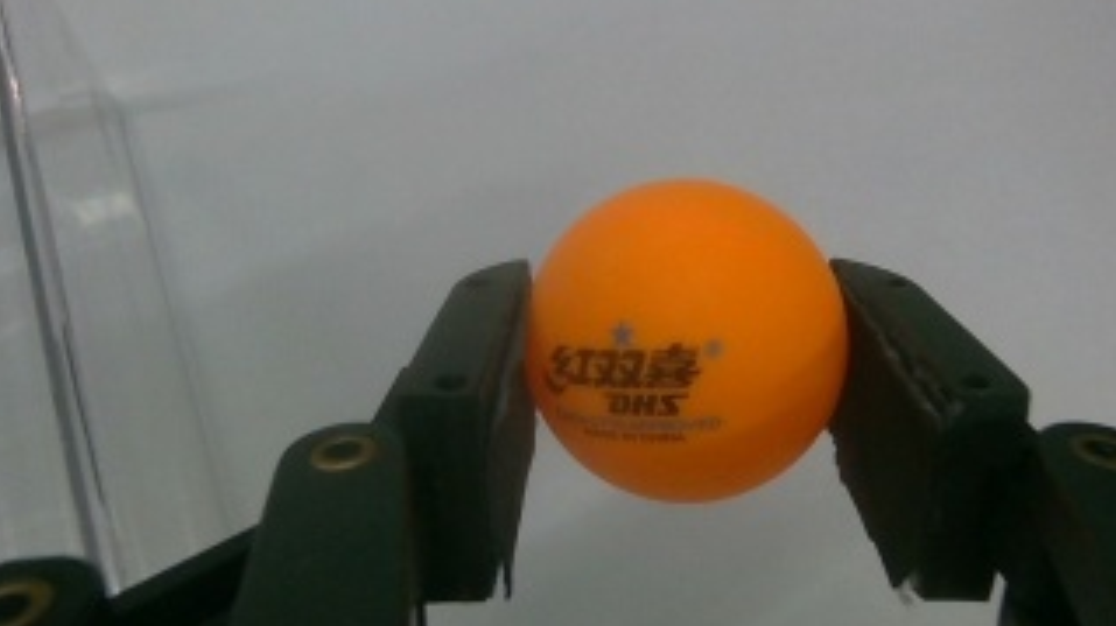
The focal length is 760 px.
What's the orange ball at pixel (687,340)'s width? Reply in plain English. It measures about 3.4 cm.
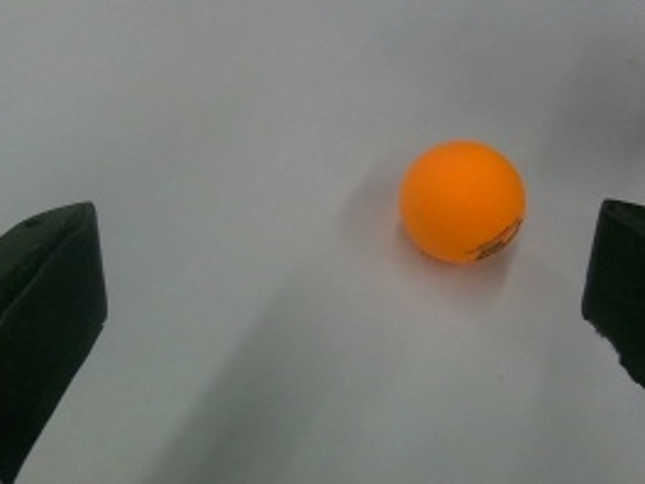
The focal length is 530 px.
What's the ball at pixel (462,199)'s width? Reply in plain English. It measures about 3.9 cm.
